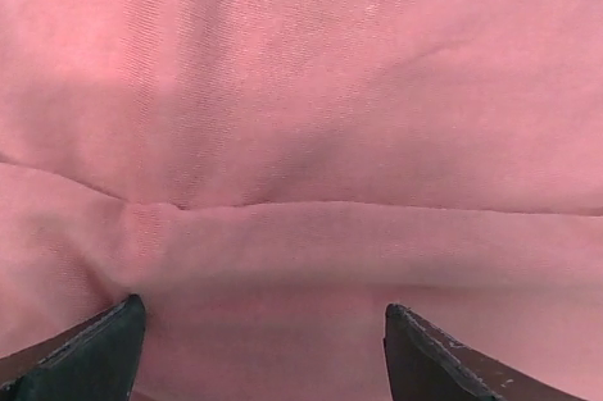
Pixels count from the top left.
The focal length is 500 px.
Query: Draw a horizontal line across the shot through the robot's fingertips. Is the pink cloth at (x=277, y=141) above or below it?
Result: Above
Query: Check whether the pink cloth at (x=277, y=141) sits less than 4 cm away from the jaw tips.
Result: No
